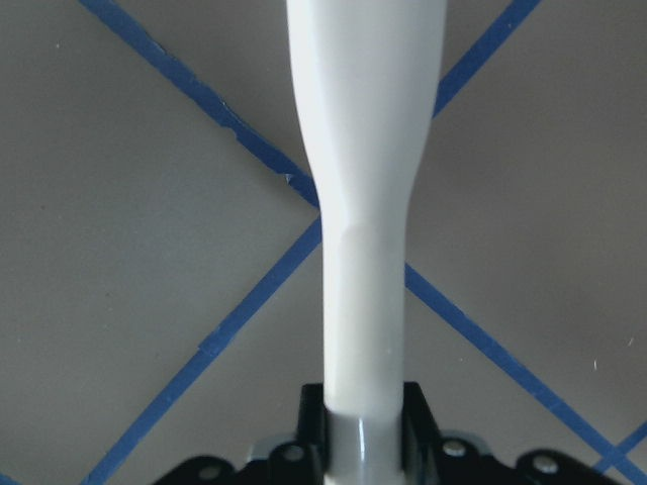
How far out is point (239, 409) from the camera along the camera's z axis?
0.26 metres

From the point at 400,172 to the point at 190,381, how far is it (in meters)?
0.18

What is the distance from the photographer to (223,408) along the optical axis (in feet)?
0.84

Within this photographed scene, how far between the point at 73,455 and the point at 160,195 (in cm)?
15.7

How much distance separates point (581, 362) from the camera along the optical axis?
27.2 cm

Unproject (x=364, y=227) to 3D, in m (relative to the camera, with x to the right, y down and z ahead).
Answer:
(0.010, -0.003, 0.132)

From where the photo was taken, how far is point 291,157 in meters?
0.22

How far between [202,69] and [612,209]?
8.56 inches

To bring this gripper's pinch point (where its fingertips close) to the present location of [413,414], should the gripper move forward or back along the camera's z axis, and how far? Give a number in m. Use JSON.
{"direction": "back", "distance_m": 0.024}

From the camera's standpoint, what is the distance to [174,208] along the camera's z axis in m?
0.22

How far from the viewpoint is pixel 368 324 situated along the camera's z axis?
0.13m

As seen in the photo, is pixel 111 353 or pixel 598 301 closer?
pixel 111 353

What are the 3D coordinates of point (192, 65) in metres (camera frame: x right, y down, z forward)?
(-0.060, -0.077, 0.205)

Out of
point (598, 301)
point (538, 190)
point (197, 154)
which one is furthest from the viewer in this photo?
point (598, 301)

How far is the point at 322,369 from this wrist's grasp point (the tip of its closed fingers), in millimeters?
99

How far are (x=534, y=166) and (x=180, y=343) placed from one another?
0.664ft

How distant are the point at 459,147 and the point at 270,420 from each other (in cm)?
18.0

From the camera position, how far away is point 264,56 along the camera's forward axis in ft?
0.68

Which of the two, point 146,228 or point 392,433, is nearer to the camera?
point 392,433

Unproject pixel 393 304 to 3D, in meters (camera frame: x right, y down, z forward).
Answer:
(0.019, 0.019, 0.136)

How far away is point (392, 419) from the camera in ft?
0.45

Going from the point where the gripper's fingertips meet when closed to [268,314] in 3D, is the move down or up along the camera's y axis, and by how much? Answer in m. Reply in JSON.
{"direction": "up", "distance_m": 0.021}

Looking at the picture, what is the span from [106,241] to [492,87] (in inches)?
7.82

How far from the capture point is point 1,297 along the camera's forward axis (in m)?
0.23

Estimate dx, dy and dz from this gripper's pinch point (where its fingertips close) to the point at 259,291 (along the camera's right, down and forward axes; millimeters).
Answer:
(-47, -33, 80)

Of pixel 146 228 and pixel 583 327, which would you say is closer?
pixel 146 228

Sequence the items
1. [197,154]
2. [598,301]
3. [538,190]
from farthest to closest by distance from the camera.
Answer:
[598,301] → [538,190] → [197,154]
